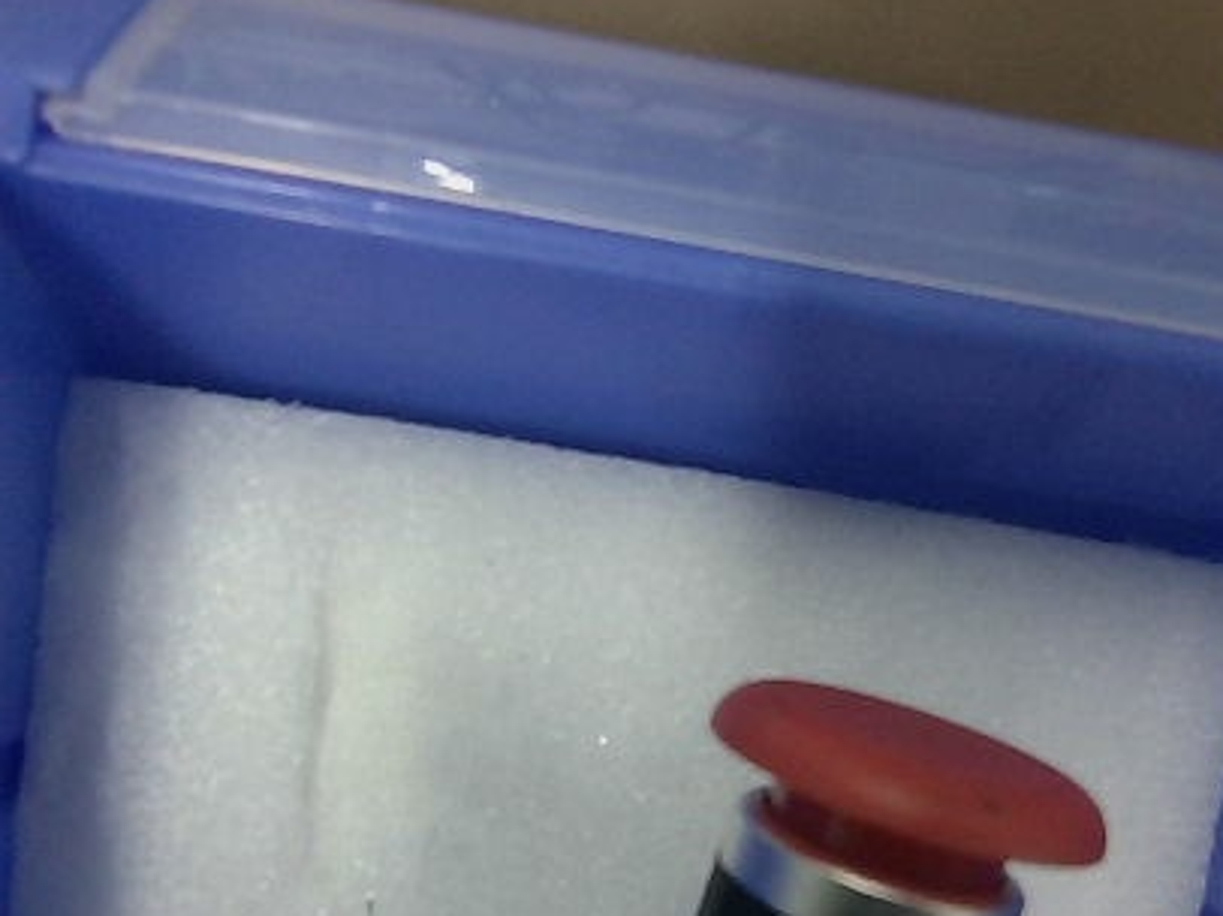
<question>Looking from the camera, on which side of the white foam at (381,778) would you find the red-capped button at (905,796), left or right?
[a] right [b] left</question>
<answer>a</answer>
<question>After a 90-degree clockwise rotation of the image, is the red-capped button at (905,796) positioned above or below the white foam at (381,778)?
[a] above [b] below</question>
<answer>b</answer>
